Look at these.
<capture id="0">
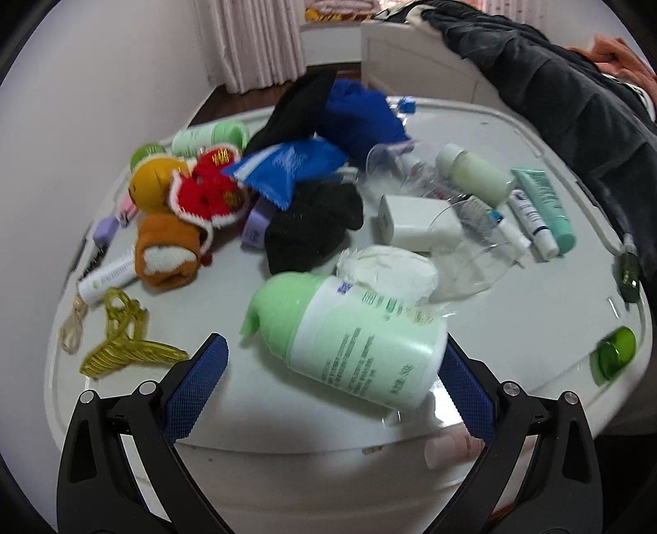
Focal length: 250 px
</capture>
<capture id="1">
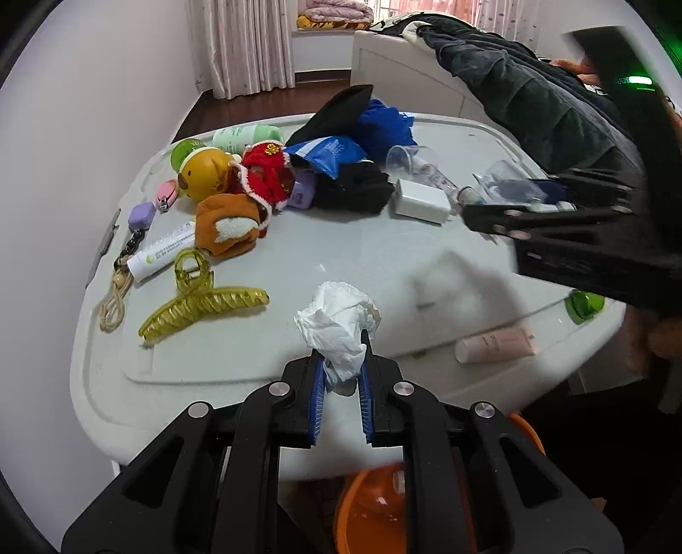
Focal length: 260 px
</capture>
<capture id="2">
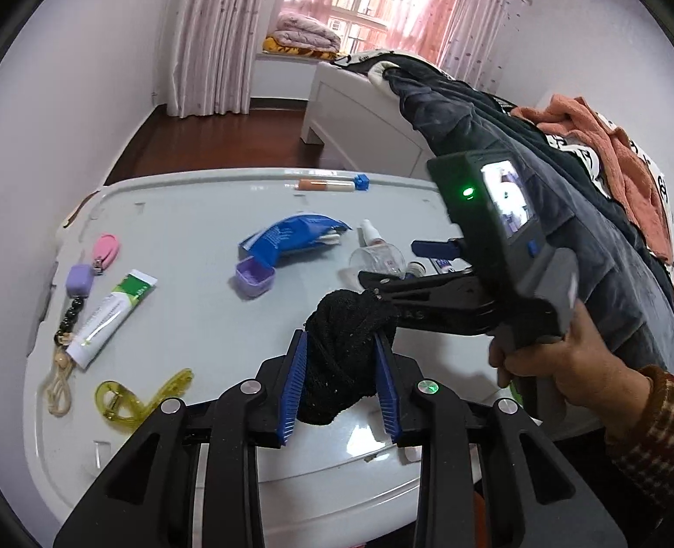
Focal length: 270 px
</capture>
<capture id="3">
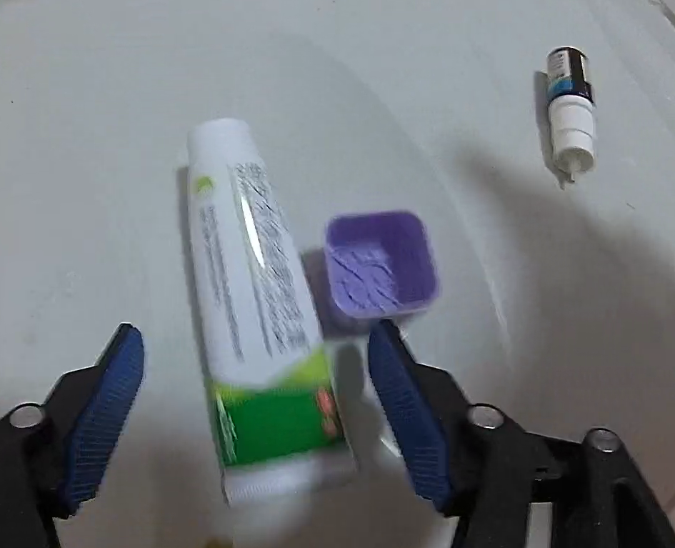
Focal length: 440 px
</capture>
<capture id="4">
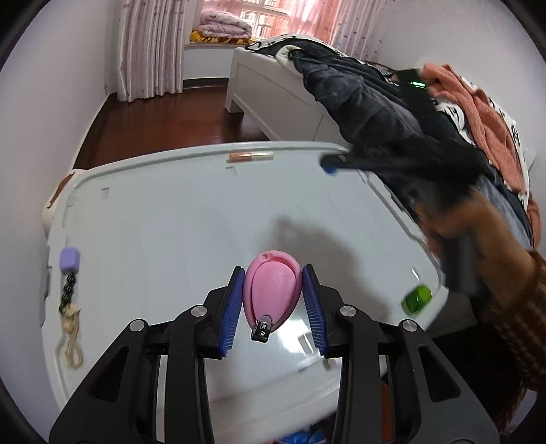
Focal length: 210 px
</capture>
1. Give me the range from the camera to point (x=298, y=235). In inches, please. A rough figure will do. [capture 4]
12 in.
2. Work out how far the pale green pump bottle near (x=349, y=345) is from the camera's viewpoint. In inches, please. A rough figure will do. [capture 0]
3 in.
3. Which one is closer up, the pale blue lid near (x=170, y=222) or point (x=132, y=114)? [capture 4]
The pale blue lid near (x=170, y=222).
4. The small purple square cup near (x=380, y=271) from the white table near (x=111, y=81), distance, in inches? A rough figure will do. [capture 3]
5 in.
